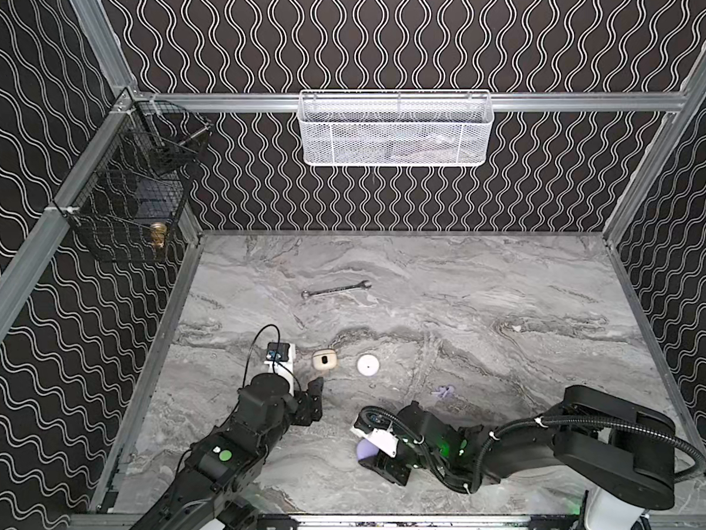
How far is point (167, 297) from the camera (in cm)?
114.0
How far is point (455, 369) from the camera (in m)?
0.97
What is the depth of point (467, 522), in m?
0.79
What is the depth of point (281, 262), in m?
1.17
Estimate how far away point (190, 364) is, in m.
0.98
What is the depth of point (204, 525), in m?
0.55
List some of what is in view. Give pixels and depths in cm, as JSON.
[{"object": "steel combination wrench", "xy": [362, 282], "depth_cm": 111.8}]
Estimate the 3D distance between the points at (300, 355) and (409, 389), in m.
0.26
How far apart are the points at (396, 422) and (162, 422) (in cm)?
54.3
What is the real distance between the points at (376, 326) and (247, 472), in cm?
50.9
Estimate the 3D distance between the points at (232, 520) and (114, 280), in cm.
55.0
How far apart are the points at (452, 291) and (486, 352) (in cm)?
18.7
